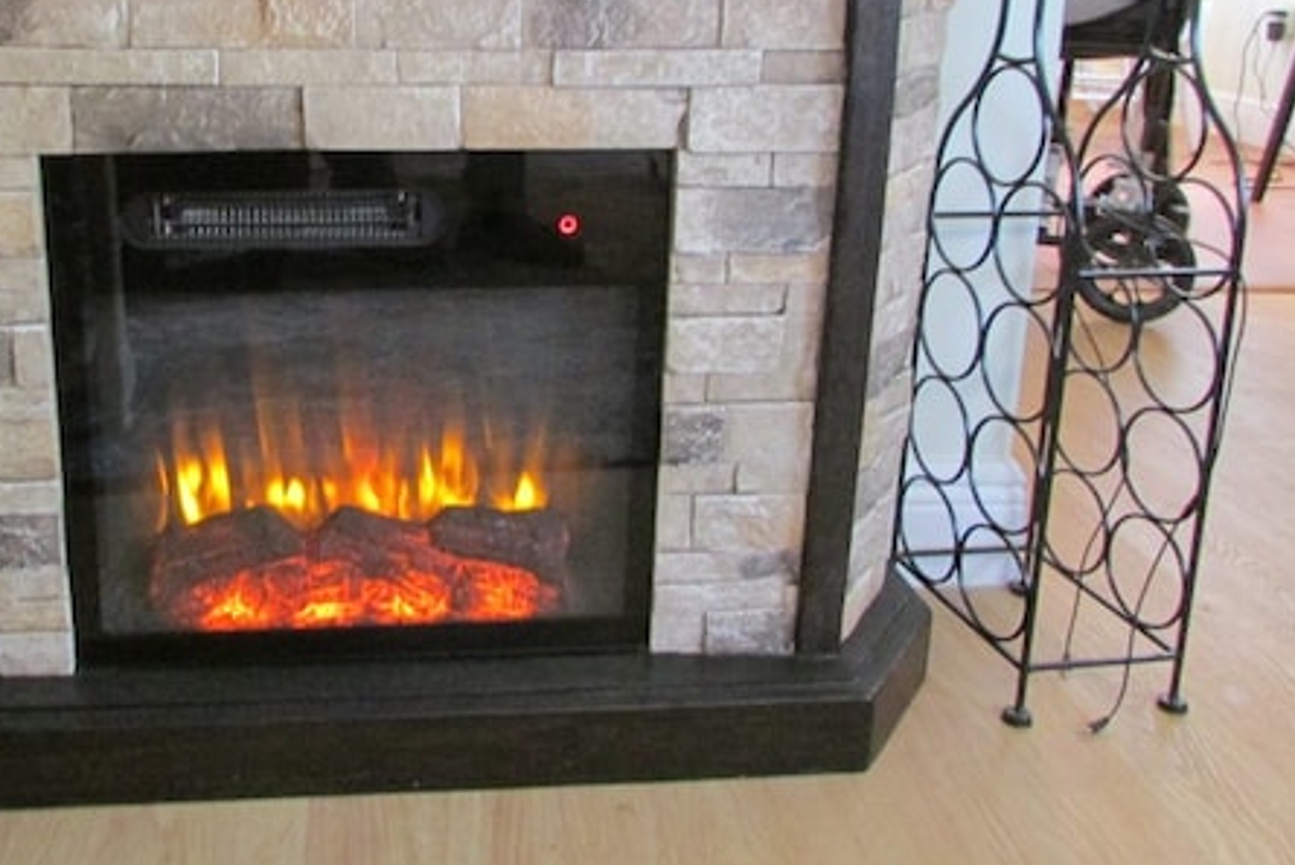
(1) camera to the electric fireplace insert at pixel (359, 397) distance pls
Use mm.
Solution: approx. 1894 mm
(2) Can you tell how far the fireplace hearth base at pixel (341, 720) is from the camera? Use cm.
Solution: approx. 185.2 cm
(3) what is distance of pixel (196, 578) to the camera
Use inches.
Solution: approx. 75.8 in
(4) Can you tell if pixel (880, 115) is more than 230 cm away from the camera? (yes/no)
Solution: no
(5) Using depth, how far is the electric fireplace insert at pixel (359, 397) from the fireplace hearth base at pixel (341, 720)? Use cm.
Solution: approx. 31.6 cm
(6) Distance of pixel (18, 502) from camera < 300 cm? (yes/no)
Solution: yes
